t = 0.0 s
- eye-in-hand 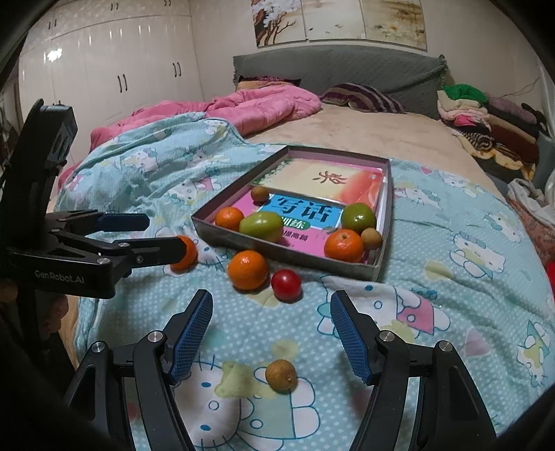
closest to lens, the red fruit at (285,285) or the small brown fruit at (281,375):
The small brown fruit.
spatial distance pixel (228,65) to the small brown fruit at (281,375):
296.9 cm.
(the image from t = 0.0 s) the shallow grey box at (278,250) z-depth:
20.7 cm.
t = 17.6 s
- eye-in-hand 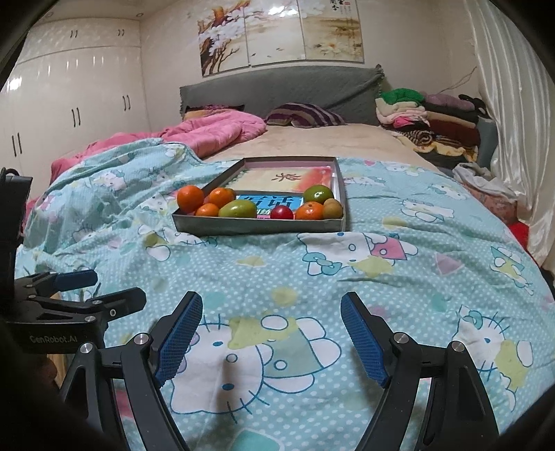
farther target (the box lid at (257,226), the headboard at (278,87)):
The headboard.
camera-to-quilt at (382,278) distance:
17.2 cm.
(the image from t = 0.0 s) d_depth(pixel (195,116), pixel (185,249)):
43.3 cm.
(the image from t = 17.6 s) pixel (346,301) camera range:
11.1 cm.
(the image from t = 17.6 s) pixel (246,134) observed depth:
104.0 cm.
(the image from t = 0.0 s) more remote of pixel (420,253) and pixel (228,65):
Pixel (228,65).
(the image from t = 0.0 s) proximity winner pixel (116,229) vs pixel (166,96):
Pixel (116,229).
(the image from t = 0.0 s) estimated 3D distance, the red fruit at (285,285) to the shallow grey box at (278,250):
3.6 cm.
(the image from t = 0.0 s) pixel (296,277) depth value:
19.3 cm.
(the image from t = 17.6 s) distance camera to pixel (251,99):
182.7 cm.
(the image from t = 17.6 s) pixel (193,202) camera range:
27.8 cm.
